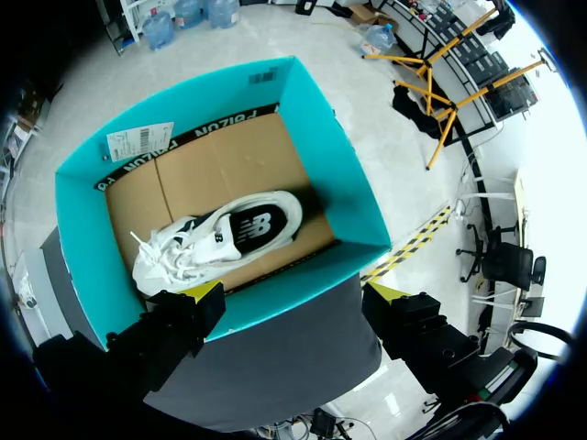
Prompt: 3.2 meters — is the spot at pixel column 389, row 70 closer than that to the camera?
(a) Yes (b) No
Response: (a)

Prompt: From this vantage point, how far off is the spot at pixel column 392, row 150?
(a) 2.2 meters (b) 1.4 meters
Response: (b)

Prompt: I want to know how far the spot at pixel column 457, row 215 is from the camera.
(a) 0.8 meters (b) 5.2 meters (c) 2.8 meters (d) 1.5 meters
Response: (d)

